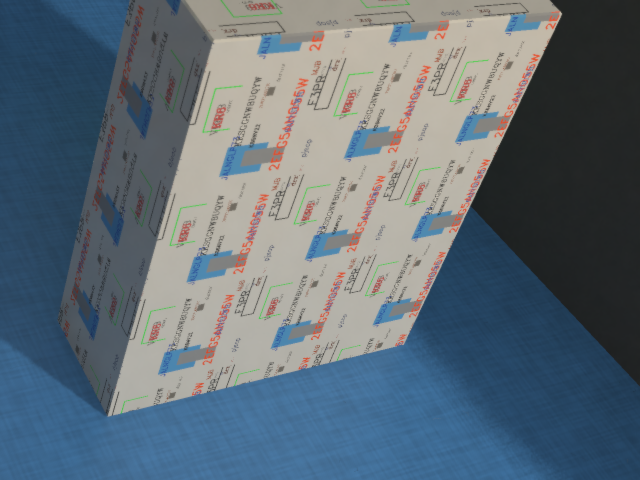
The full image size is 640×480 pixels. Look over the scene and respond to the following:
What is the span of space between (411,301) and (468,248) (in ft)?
0.360

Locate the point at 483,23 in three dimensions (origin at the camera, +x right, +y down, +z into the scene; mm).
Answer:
(64, -85, 522)

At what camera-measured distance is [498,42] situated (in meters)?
0.535

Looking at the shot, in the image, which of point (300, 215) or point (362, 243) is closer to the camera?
point (300, 215)

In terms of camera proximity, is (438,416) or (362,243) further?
(438,416)

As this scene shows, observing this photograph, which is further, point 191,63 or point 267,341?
point 267,341

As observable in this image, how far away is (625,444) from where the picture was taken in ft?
2.185

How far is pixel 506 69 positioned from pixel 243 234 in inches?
5.05

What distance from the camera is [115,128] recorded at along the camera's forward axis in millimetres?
532

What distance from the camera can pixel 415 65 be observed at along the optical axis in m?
0.519

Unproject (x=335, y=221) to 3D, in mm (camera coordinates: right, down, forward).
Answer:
(7, -8, 567)

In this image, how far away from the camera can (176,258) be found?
530 mm

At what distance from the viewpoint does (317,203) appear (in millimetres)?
551

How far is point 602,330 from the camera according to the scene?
71.3cm

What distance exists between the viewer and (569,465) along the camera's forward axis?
64.4 cm

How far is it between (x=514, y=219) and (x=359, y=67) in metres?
0.268

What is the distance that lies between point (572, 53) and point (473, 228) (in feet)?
0.401

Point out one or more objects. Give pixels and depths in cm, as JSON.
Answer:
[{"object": "box", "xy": [282, 182], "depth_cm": 53.0}]
